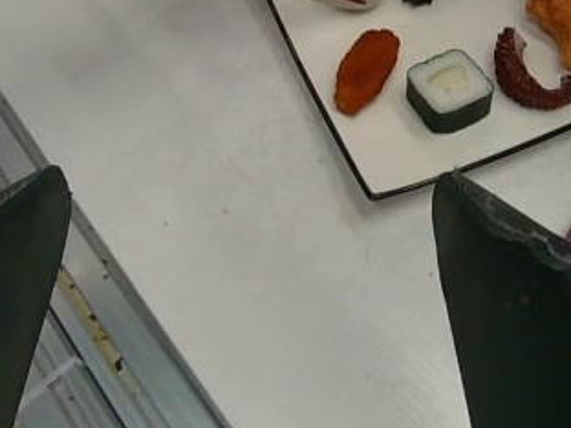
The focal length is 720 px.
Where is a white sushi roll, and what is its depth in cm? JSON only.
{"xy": [451, 92], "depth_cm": 41.9}
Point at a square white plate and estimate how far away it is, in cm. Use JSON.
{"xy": [394, 152], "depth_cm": 42.4}
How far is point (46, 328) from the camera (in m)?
0.419
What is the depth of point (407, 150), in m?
0.425
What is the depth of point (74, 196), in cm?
46.0
